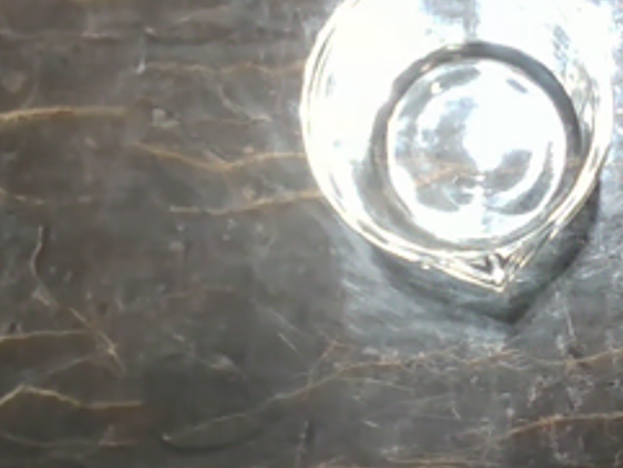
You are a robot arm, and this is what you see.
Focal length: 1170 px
Input: Let me know the depth of pixel 153,358.
Output: 440 mm
Input: Range to pixel 365,345?
Output: 426 mm
Input: What is the distance between the camera and pixel 570,226?
Output: 414 mm
